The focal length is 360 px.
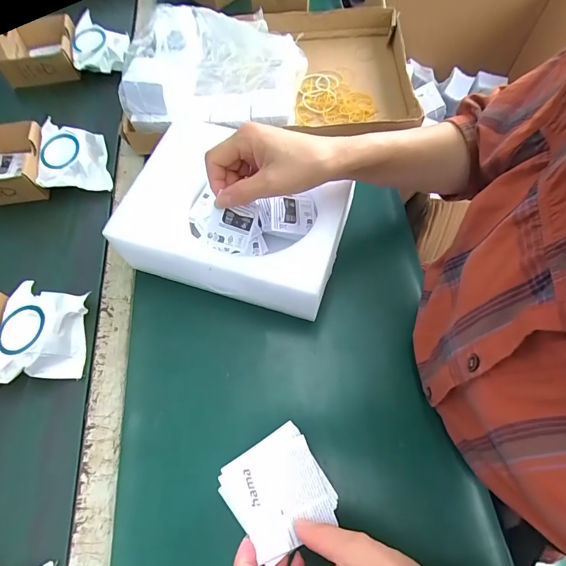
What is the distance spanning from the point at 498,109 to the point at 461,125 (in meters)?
0.042

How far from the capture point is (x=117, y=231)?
1.224 feet

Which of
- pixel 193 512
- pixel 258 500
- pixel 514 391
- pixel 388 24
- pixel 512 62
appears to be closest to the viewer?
pixel 514 391

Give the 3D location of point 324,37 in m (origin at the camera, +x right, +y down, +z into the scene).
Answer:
(0.068, -0.404, 0.591)

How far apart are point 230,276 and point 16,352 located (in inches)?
9.07

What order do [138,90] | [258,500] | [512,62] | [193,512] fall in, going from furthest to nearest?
[512,62]
[138,90]
[193,512]
[258,500]

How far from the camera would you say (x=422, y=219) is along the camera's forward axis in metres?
0.543

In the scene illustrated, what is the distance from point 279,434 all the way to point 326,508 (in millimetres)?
70

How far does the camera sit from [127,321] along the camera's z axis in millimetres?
420

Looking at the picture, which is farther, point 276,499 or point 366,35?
point 366,35

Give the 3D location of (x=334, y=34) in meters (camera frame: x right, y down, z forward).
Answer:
(0.084, -0.406, 0.586)

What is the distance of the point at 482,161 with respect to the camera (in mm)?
335

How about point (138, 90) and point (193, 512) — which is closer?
point (193, 512)

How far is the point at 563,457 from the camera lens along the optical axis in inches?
7.39

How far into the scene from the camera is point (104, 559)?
0.323m

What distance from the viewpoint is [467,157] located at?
378 mm

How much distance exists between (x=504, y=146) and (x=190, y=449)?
1.342 ft

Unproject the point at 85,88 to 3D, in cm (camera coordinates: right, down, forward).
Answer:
(-33.3, -32.7, 62.0)

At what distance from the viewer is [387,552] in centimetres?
23.0

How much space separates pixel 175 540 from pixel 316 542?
0.157m

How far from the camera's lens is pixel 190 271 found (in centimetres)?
38.8

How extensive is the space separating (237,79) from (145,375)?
1.226 ft
